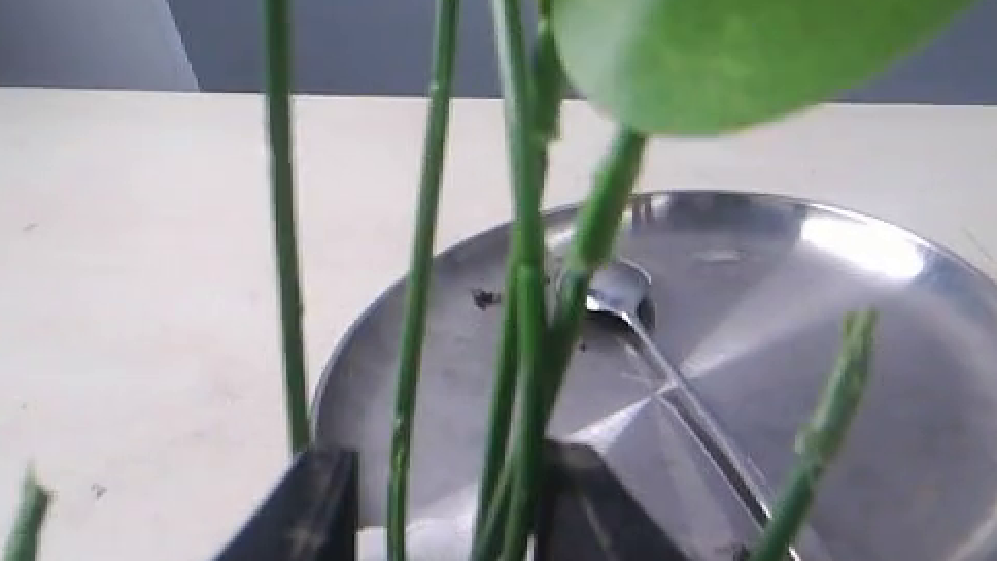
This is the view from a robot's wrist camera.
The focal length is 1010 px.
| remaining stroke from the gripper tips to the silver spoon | 30 cm. |
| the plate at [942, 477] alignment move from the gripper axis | Right by 16 cm, then down by 11 cm. |
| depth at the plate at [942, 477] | 32 cm. |
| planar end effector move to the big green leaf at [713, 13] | Right by 2 cm, then up by 6 cm. |
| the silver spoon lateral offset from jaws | Right by 8 cm. |
